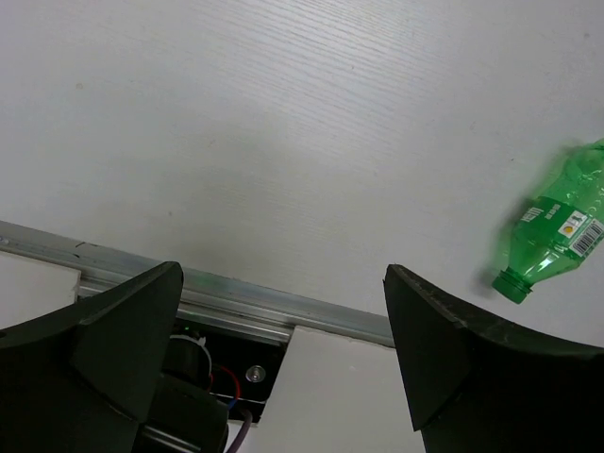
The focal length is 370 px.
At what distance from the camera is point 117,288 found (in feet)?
0.369

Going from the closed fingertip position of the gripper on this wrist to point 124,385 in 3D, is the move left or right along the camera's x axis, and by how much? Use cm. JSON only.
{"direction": "left", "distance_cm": 4.2}

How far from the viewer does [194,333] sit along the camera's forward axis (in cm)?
35.2

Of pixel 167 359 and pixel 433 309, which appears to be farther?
pixel 167 359

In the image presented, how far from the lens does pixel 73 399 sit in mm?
79

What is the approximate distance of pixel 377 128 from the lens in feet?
1.051

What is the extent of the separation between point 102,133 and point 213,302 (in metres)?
0.178

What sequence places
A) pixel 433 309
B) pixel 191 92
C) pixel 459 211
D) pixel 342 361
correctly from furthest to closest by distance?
pixel 342 361 → pixel 459 211 → pixel 191 92 → pixel 433 309

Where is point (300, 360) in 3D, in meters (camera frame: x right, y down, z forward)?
(0.006, 0.130, 0.370)

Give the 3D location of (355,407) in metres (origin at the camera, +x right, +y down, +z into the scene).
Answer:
(0.065, 0.190, 0.396)

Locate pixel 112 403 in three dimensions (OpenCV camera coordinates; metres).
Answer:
(-0.048, 0.046, 0.097)

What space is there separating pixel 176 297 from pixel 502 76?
32.7 centimetres

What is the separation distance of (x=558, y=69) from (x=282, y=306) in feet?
1.076

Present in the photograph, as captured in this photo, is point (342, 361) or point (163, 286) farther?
point (342, 361)

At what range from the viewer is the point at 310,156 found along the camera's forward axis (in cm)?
32.1

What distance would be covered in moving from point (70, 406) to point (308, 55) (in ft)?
0.947

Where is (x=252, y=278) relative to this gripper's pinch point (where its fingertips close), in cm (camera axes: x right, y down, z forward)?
(-3.5, 2.9, 20.0)

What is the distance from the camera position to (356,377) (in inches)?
15.15

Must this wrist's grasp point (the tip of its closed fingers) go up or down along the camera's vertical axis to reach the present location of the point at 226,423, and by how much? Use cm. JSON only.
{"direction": "down", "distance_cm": 11.8}

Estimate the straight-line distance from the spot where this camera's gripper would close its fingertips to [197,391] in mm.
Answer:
164

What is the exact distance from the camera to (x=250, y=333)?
364mm

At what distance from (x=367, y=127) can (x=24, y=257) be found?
1.030 feet

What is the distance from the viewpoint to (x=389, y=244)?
0.353 metres

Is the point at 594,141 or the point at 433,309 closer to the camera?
the point at 433,309

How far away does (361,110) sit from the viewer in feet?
1.031

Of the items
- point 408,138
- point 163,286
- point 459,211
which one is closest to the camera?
point 163,286
